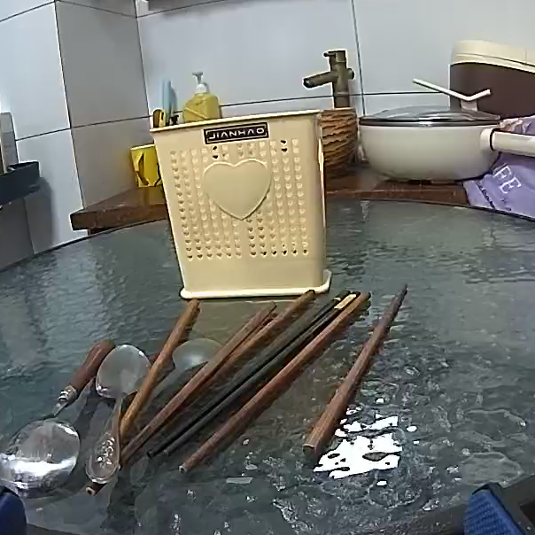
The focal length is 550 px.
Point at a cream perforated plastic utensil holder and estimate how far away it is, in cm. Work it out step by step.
Position in the image: (247, 207)
Edge pixels: (234, 119), (250, 295)
Size in pixels = sqrt((250 - 234)**2 + (295 - 119)**2) = 177 px
True size ~ 15.3 cm
Distance from the camera = focal length * true size / size in pixels = 550 * 15.3 / 177 = 47.5 cm
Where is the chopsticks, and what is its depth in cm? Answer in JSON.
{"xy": [259, 370], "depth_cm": 34.8}
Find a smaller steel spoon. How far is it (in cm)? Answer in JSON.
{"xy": [117, 378], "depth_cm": 34.3}
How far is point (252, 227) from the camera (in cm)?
45.7
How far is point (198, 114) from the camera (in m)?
1.342
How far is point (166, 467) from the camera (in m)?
0.269
